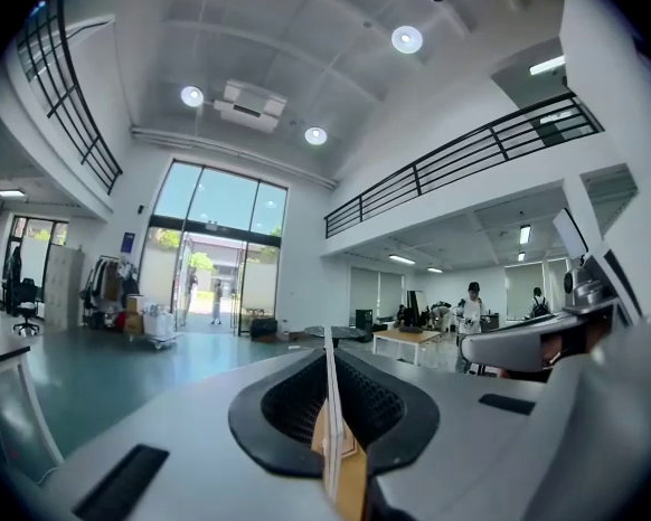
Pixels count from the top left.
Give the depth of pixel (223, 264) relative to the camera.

3816 mm, roughly.

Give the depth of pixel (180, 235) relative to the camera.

3187 mm, roughly.

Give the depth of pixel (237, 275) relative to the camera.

3908 mm, roughly.

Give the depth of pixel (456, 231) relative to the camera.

2871 mm, roughly.

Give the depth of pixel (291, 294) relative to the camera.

4222 mm, roughly.

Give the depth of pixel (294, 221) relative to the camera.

4585 mm, roughly.

